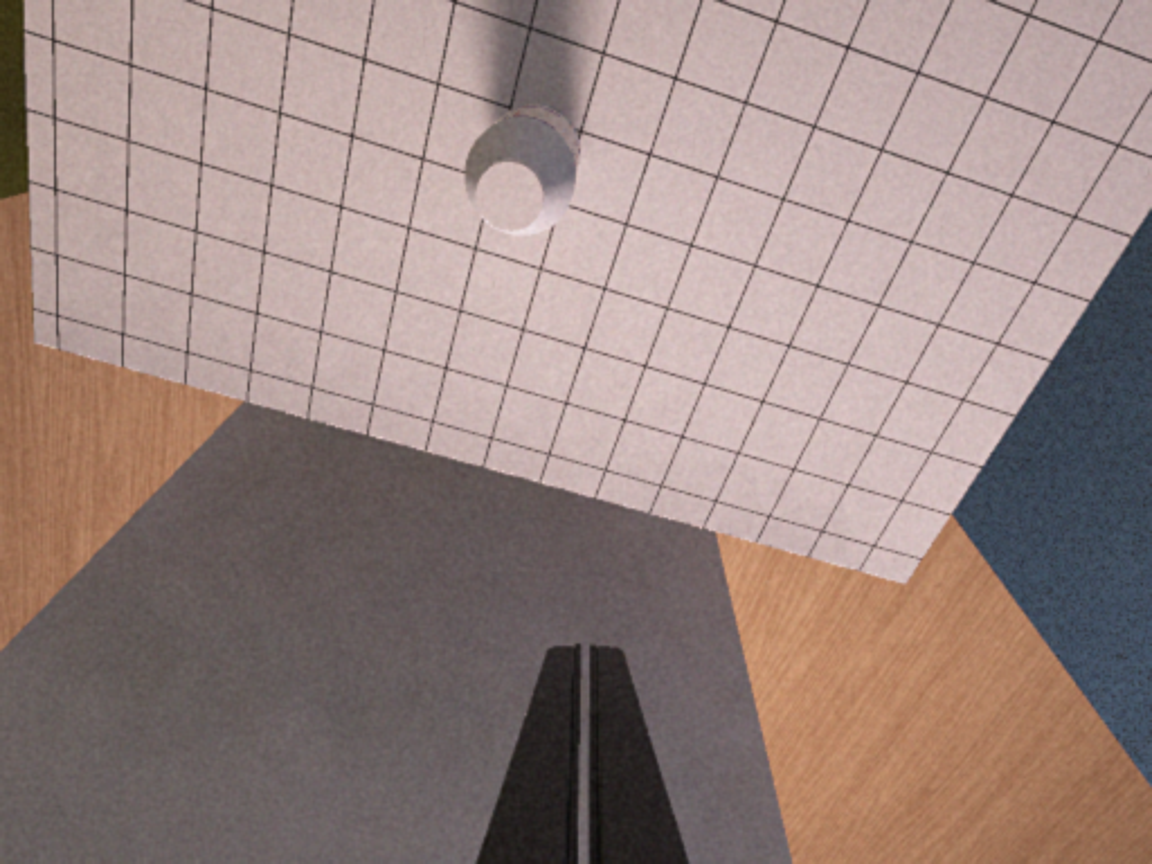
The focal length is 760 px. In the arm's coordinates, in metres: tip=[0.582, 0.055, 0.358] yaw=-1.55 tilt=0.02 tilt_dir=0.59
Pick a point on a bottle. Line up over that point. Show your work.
Bottle: at (518, 181)
Where the gripper would land: (597, 151)
Gap right in the image ≈ -0.034 m
Gap up in the image ≈ 0.007 m (measured in the arm's xy plane; from this camera angle, the point appears below the landing spot)
Image right, in the arm's axes = (cos(yaw), sin(yaw)) = (cos(-1.55), sin(-1.55)) = (0.021, -1.000)
Image up, in the arm's axes = (-sin(yaw), cos(yaw)) = (1.000, 0.021)
Move = gap right · image right + gap up · image up = -0.034 · (0.021, -1.000) + 0.007 · (1.000, 0.021) = (0.006, 0.034) m
New position = tip + move = (0.582, 0.055) + (0.006, 0.034) = (0.588, 0.089) m
Distance to move = √(0.006² + 0.034²) = 0.035 m
Lined up before the move (within 0.02 m)? 0.035 ≥ 0.02, so no
